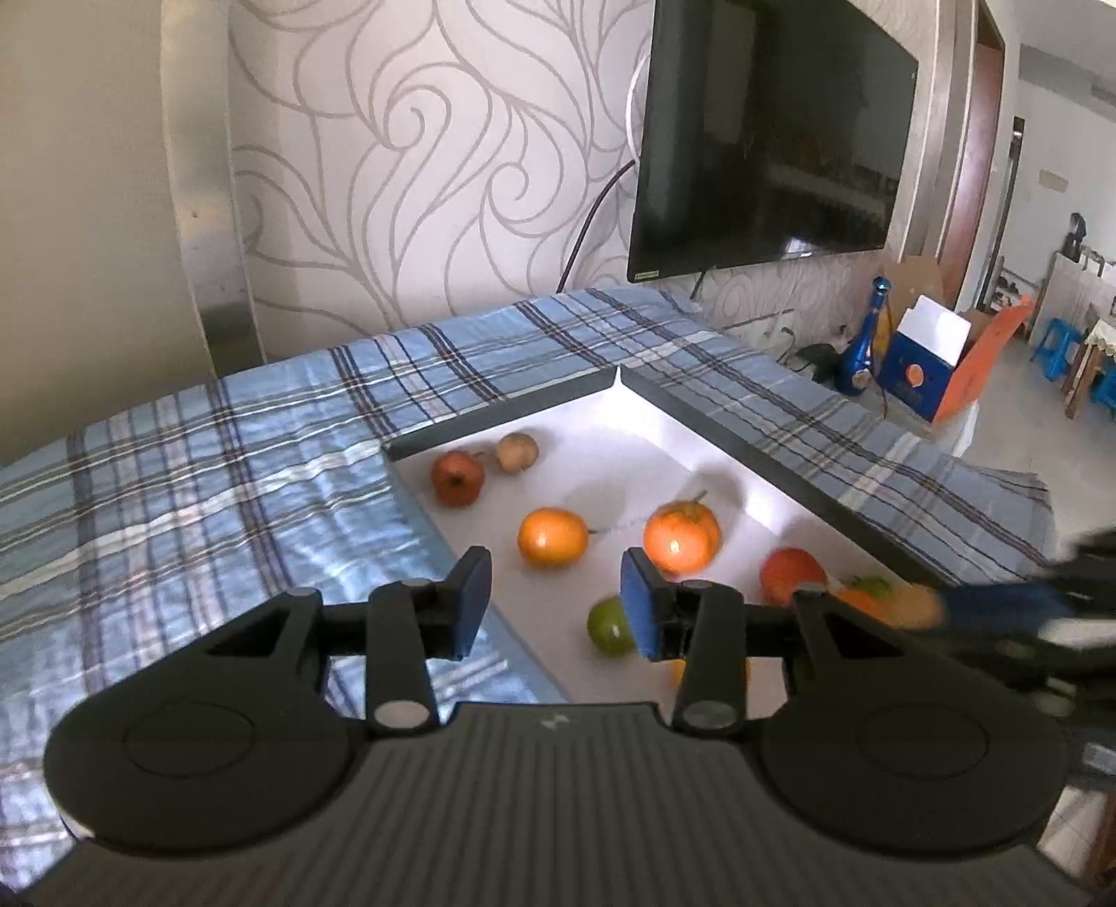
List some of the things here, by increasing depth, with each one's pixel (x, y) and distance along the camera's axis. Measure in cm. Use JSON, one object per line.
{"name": "green fruit", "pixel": [607, 627], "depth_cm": 20.9}
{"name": "green fruit", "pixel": [879, 588], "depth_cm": 21.6}
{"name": "orange fruit", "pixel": [785, 570], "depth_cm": 22.5}
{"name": "orange fruit", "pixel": [681, 537], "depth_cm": 24.3}
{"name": "orange fruit", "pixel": [547, 537], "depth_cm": 24.7}
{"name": "brown round fruit", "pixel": [457, 476], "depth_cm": 28.4}
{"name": "brown round fruit", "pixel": [517, 452], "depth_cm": 31.0}
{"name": "white shallow box", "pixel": [616, 447], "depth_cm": 34.0}
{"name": "black television", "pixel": [773, 130], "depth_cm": 65.3}
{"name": "blue and orange box", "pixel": [934, 388], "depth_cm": 109.0}
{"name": "blue bottle", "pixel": [854, 374], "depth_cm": 114.6}
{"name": "brown cardboard box", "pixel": [916, 276], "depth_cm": 122.7}

